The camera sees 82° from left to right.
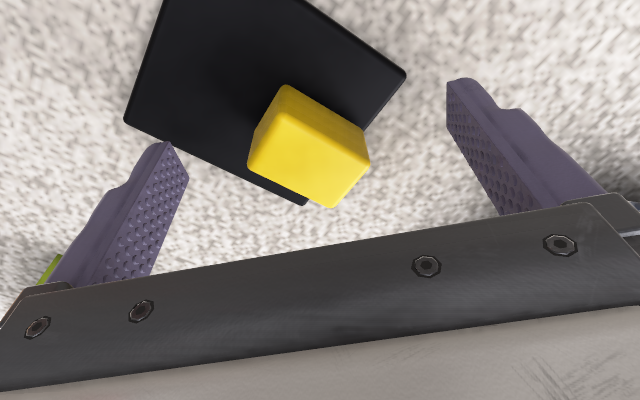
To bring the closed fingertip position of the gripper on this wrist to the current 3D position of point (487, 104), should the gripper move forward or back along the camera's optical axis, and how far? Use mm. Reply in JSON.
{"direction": "back", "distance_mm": 32}

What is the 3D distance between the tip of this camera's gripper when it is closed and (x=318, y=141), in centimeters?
1.1

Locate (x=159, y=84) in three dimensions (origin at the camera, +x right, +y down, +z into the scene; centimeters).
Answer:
(-7.0, -5.0, 15.9)

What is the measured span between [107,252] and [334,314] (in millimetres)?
77

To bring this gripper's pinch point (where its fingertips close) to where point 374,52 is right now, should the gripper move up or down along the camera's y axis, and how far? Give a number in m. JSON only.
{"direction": "up", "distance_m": 0.035}

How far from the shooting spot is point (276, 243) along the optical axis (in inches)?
9.01

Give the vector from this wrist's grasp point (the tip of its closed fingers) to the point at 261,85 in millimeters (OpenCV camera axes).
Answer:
(-21, -23, 10)

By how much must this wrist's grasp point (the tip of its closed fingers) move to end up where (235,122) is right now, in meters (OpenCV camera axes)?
(-0.034, -0.009, 0.021)

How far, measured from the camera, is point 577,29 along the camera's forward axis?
0.500ft

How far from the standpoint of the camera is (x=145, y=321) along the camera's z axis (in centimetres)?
6.4

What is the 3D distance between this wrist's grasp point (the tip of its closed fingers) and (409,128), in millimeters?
58

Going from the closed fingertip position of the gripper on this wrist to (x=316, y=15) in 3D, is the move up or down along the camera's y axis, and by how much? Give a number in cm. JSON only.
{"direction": "up", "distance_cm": 4.5}

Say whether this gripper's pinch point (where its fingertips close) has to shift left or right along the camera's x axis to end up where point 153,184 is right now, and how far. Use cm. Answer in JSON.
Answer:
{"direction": "left", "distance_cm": 5.5}

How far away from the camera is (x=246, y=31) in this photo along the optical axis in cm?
14.6

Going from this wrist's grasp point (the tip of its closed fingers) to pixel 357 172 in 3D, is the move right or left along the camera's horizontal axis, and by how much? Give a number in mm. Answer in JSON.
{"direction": "right", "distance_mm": 20}

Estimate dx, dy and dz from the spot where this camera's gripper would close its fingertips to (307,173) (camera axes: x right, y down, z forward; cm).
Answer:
(0.0, 1.6, 0.0)

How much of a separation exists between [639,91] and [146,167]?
21.9 centimetres

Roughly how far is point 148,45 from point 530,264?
0.514ft

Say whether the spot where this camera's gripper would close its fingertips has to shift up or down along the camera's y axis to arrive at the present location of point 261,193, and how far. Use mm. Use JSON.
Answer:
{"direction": "down", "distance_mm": 24}

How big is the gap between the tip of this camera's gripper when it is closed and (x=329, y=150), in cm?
1.3
